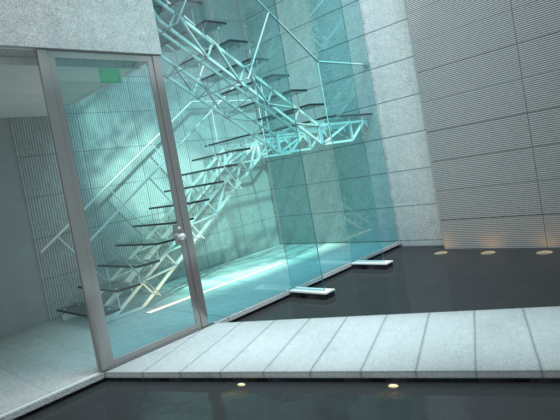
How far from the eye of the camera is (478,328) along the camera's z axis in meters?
2.70

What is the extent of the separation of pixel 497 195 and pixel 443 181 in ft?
1.81

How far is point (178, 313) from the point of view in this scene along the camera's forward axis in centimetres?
349

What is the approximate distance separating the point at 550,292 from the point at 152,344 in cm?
272

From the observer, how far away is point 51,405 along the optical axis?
2827 millimetres

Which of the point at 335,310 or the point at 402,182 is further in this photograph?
the point at 402,182

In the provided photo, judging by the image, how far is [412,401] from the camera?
2.17m

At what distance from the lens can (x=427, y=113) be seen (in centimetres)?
502

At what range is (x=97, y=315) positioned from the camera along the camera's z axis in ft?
10.0

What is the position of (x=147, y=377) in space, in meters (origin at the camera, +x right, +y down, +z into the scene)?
(-0.80, 1.11, 2.92)

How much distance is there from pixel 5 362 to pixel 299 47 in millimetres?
3666

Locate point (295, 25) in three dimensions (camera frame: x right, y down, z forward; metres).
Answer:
(0.15, -1.63, 4.71)

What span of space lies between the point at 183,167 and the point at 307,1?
2.35m

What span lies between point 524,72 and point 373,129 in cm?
167

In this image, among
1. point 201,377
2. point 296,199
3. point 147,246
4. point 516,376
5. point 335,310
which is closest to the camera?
point 516,376

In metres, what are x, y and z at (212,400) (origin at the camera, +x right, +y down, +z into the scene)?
(-0.35, 1.08, 2.53)

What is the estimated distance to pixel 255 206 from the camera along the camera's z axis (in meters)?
4.12

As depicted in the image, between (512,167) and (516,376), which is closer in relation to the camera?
(516,376)

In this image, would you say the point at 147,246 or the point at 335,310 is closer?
the point at 147,246

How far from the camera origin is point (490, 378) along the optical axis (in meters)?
2.22

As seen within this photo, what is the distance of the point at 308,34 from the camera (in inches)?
191

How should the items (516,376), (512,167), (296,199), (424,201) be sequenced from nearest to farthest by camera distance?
(516,376), (296,199), (512,167), (424,201)

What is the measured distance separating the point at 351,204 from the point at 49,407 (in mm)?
3146
